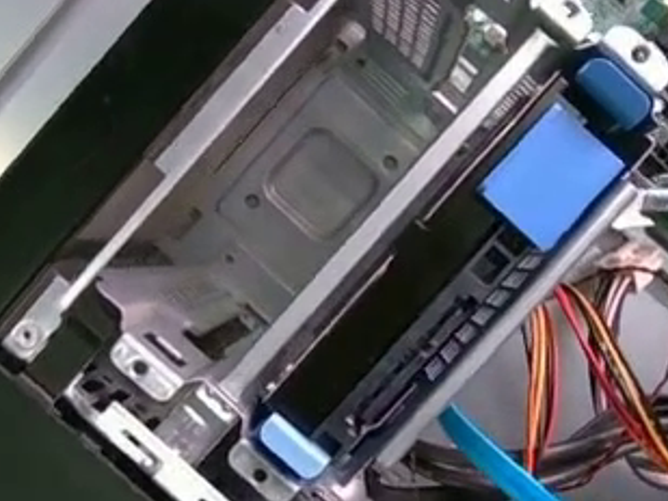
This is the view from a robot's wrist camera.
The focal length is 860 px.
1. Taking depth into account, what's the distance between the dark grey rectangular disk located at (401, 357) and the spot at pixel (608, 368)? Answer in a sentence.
The dark grey rectangular disk located at (401, 357) and the spot at pixel (608, 368) are 0.110 m apart.
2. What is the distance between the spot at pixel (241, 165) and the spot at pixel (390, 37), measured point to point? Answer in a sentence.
The spot at pixel (390, 37) lies at a distance from the spot at pixel (241, 165) of about 0.077 m.
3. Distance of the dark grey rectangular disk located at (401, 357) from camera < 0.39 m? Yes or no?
yes
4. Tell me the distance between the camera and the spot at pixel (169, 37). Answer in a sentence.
Looking through the camera, the spot at pixel (169, 37) is about 0.174 m away.
